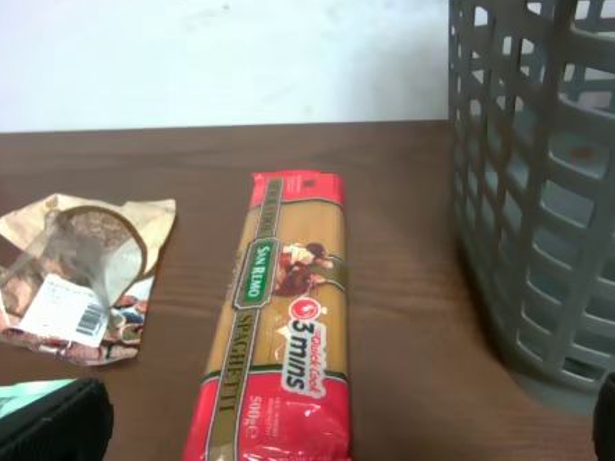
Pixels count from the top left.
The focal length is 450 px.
(1) Estimate the camera's range to the spaghetti packet at (270, 433). (in centimeters)
Solution: ~22.6 cm.
(2) What's the grasp width for the white label at (65, 314)? (in centimeters)
Solution: ~5.0 cm.
(3) Camera distance of the white label at (65, 314)? (in centimeters)
Solution: ~30.6 cm.
